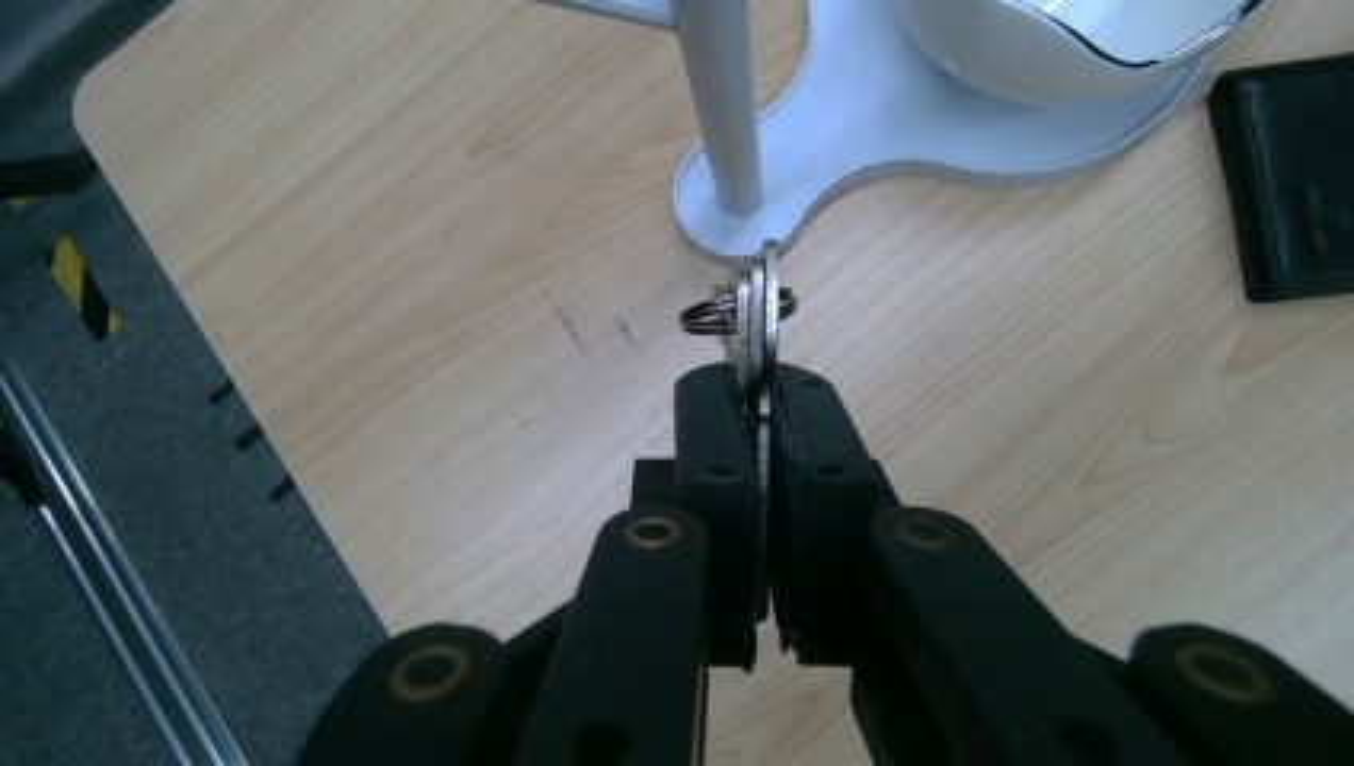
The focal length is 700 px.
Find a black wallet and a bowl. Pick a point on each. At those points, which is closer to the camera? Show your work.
Black wallet: pixel (1282, 103), depth ≈ 27.1 cm
Bowl: pixel (1042, 52), depth ≈ 22.5 cm
Depths: 22.5 < 27.1
Closer: bowl
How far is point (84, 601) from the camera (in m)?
1.03
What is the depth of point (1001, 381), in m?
0.29
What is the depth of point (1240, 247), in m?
0.28
